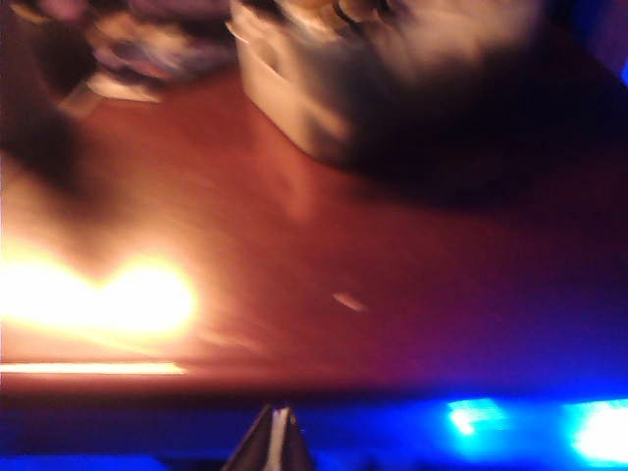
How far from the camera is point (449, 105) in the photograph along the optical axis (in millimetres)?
340

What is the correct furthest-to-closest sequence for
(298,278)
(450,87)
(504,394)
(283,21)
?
1. (450,87)
2. (283,21)
3. (298,278)
4. (504,394)

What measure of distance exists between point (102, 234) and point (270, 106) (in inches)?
6.28

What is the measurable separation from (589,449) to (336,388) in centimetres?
11.8

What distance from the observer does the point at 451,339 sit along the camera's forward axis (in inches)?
8.18

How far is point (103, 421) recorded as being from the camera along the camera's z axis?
0.196 m

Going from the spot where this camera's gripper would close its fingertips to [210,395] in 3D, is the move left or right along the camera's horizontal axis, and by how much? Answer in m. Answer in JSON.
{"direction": "left", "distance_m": 0.039}

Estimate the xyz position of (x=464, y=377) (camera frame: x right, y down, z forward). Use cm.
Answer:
(6.2, 6.1, 19.5)

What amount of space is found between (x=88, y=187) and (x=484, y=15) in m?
0.295

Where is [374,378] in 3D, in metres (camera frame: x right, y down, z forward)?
(0.023, 0.062, 0.195)

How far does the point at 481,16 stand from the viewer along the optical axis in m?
0.309

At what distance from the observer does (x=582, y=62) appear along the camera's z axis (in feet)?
1.397

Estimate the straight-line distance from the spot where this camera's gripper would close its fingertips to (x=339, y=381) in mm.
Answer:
104

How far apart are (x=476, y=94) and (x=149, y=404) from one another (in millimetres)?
309

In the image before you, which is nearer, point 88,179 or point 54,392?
point 54,392

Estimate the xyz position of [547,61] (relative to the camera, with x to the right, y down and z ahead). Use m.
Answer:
(0.216, -0.169, 0.430)

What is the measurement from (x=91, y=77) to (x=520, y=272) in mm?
409

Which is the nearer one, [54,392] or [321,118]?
[54,392]

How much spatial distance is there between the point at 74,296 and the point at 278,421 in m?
0.187

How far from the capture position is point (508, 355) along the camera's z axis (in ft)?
0.660

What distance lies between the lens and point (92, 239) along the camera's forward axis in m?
0.263

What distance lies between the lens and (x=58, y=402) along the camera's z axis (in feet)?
0.630

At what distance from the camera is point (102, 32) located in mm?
474

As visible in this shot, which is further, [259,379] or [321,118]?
[321,118]

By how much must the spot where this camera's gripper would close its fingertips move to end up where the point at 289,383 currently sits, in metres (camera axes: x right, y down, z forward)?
(-0.005, 0.026, 0.100)

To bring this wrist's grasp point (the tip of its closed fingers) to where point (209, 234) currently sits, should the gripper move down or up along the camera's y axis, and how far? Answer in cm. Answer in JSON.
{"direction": "up", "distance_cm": 4.0}

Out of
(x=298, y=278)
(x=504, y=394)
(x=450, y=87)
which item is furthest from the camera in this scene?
(x=450, y=87)
